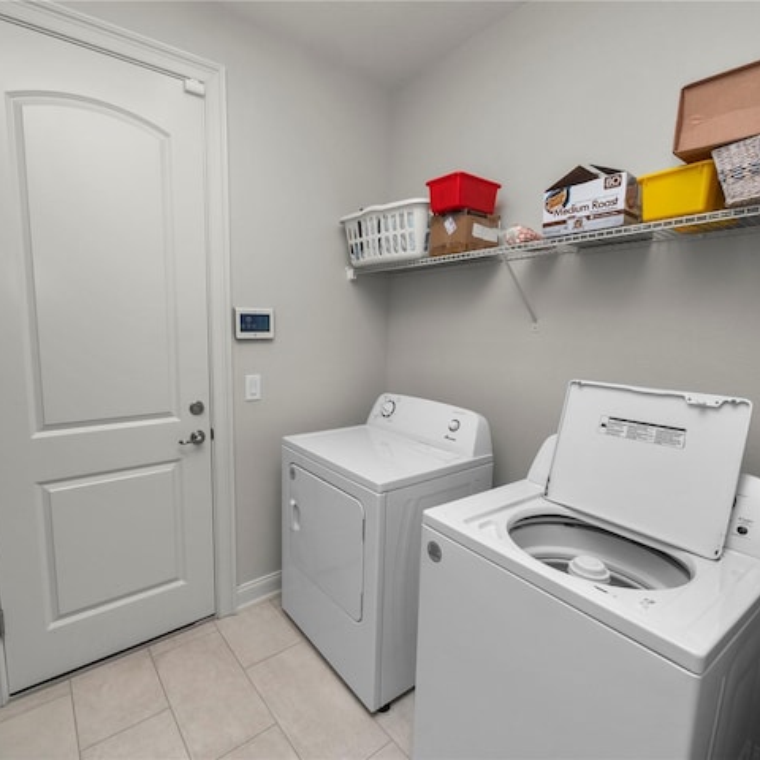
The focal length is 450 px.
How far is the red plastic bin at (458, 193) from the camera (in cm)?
176.9
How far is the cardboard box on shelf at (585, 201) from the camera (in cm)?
136.6
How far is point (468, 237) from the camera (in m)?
1.804
